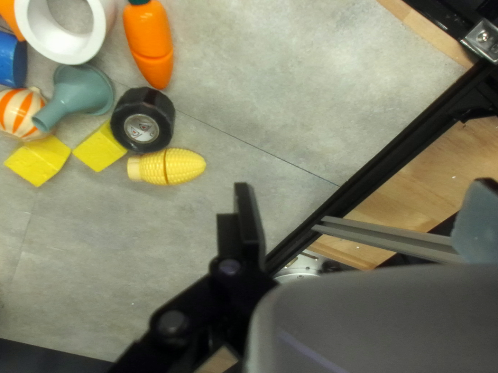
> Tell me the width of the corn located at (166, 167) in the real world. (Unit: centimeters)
3.5 centimeters.
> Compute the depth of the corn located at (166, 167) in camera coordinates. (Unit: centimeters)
36.2 centimeters.
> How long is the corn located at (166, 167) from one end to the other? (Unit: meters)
0.079 meters.
